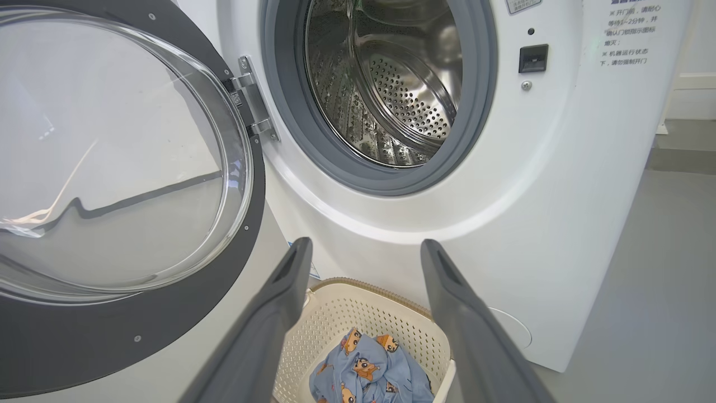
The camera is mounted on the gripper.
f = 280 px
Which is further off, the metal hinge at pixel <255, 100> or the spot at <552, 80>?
The metal hinge at pixel <255, 100>
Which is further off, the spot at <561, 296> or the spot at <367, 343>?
The spot at <367, 343>
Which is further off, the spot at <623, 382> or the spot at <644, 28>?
The spot at <623, 382>
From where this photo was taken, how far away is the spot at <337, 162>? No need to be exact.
Around 17 inches
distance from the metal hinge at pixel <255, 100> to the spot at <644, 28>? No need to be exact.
Around 17 inches
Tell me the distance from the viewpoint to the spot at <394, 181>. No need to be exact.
Around 15 inches
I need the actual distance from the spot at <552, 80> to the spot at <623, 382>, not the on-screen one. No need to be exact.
Around 18 inches
